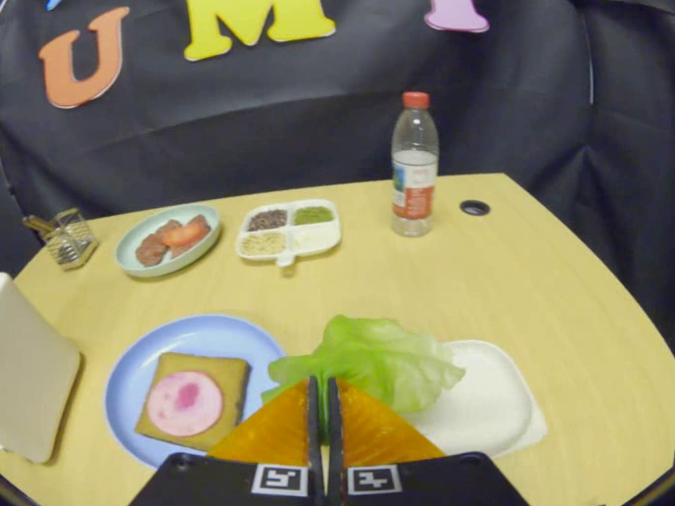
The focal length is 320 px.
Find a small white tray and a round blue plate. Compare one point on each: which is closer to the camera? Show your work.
Small white tray: at (311, 239), depth ≈ 46.9 cm
Round blue plate: at (211, 334), depth ≈ 32.1 cm
Depths: 32.1 < 46.9
Closer: round blue plate
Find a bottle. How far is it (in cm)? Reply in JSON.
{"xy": [415, 138], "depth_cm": 38.2}
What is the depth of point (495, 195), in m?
0.553
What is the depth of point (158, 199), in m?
0.753
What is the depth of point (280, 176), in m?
0.757
